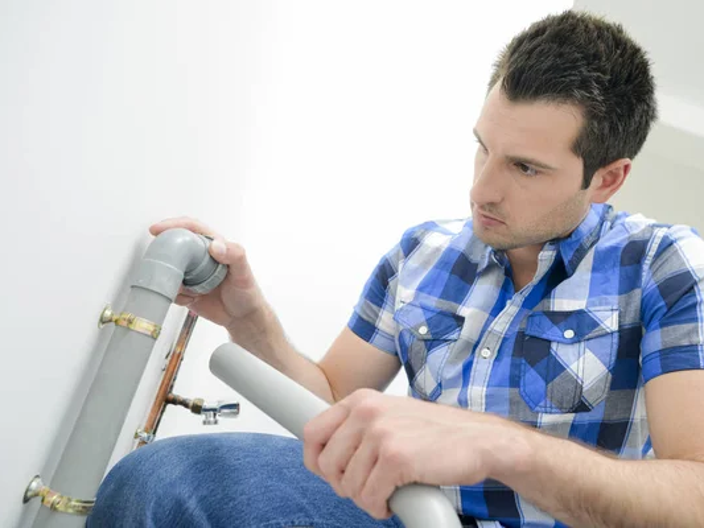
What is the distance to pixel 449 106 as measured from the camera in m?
1.56

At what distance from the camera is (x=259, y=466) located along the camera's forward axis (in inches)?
35.6

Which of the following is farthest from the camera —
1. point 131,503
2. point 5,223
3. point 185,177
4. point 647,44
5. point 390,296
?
point 647,44

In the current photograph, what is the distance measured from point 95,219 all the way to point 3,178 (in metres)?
0.19

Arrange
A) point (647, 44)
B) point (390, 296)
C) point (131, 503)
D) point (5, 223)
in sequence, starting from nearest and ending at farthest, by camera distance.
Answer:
point (5, 223), point (131, 503), point (390, 296), point (647, 44)

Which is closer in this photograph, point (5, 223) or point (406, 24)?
point (5, 223)

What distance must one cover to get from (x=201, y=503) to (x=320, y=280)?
0.62 metres

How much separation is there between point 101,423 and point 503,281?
70 cm

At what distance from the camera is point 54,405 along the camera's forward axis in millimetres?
692

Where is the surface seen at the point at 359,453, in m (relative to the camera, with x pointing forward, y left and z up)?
(0.60, -0.01, -0.15)

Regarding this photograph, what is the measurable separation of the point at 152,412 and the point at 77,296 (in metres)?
0.46

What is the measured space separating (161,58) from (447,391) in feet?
2.09

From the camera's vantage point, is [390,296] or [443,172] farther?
[443,172]

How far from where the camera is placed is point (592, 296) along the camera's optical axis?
108 centimetres

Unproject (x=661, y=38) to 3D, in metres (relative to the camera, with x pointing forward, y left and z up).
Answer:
(2.92, -1.22, 0.89)

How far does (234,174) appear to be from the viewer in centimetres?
122

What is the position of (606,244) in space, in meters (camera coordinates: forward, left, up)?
(1.13, -0.39, 0.03)

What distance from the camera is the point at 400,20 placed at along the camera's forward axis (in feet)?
5.05

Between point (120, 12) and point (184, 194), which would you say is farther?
point (184, 194)

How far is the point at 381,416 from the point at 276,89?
2.98 ft

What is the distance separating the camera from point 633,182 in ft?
12.3

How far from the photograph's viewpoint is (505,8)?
167cm

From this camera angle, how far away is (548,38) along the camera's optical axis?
119cm
